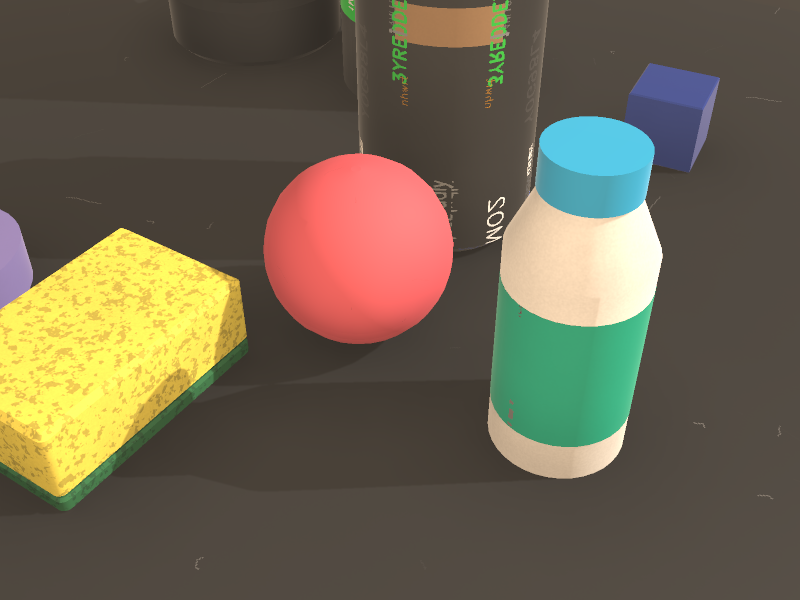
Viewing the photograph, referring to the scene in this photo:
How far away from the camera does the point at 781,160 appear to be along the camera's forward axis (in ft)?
1.493

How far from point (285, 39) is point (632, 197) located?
31.0cm

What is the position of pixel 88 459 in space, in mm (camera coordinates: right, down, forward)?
(-95, 49, 300)

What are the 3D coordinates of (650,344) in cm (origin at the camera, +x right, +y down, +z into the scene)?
(9.1, 1.6, 36.0)

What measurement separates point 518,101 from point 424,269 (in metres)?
0.081

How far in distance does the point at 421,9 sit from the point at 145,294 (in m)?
0.133

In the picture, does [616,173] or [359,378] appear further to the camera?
[359,378]

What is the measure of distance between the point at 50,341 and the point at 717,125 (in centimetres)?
32.9

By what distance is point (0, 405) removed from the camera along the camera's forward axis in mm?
289

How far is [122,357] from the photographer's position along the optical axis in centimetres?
30.5

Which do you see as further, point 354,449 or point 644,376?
point 644,376

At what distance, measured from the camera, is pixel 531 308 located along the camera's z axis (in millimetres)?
274

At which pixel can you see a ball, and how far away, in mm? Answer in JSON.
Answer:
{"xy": [358, 248], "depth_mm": 315}

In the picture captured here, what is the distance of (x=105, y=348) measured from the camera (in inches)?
12.13

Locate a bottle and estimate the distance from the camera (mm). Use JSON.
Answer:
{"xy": [574, 300], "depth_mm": 265}

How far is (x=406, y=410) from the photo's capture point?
33.5cm

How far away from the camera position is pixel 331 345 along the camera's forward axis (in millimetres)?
359

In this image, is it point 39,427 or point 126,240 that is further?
point 126,240

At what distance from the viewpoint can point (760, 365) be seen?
0.351 meters
